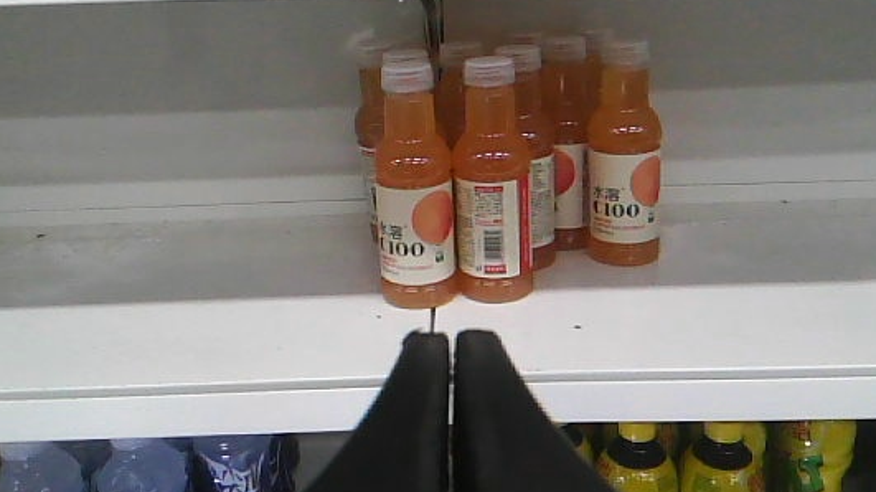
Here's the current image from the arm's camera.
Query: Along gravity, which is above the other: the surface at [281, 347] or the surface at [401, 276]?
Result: The surface at [401, 276]
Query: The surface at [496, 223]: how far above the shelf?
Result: 71 millimeters
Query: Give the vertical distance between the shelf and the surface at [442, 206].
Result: 85 millimeters
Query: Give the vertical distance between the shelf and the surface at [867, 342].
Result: 0 millimeters
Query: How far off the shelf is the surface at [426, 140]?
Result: 137 millimeters
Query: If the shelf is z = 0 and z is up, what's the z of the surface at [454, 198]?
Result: 86 millimeters
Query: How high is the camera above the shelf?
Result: 311 millimeters
